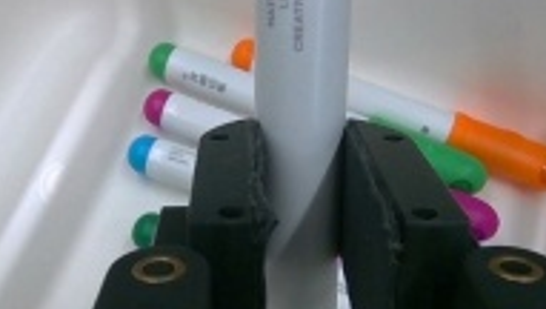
(1) depth from camera for point 107,161
A: 360 millimetres
B: 237 millimetres
C: 157 millimetres
D: 546 millimetres
Solution: B
(2) i need the depth for point 421,190
A: 188 millimetres
B: 42 millimetres
C: 89 millimetres
D: 20 millimetres
Solution: C
(3) does point 470,15 sit closer to the lens than point 361,173 does
A: Yes
B: No
Solution: B
(4) What's the depth of point 27,38 in this frame?
A: 237 millimetres
B: 467 millimetres
Solution: A
(5) Estimate depth: point 75,236.
A: 79 millimetres
B: 225 millimetres
C: 133 millimetres
Solution: B
